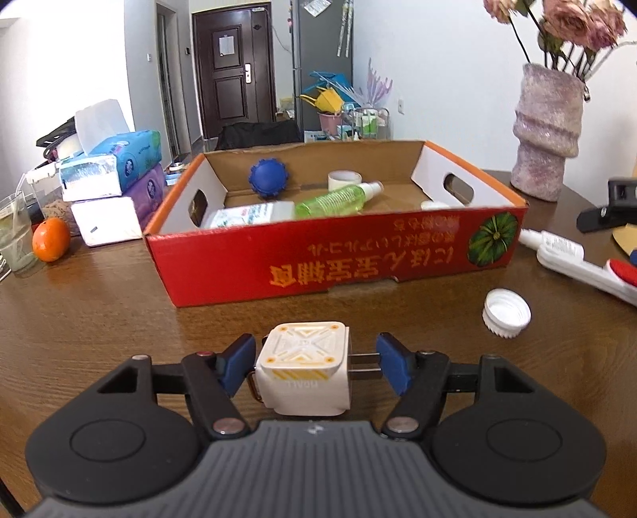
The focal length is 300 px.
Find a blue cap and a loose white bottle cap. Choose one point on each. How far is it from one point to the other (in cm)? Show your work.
Blue cap: at (267, 178), depth ≈ 37.0 cm
Loose white bottle cap: at (507, 313), depth ≈ 19.5 cm
Offset across the image ≈ 25.8 cm
Depth offset = 37.0 - 19.5 = 17.5 cm
Straight-line distance = √(offset across the image² + depth offset²) = √(25.8² + 17.5²) = 31.2 cm
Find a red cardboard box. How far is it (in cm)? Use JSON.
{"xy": [339, 255], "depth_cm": 22.0}
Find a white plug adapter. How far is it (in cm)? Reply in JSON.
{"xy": [304, 368], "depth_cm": 11.3}
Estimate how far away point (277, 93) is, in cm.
388.4
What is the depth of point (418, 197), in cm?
39.1
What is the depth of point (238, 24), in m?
3.136
